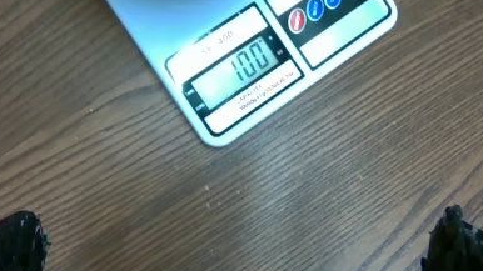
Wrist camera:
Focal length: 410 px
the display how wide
2.0 centimetres.

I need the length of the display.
5.1 centimetres.

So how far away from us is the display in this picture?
24.8 centimetres.

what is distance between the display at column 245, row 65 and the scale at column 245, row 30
2.1 centimetres.

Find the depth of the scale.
24.9 centimetres.

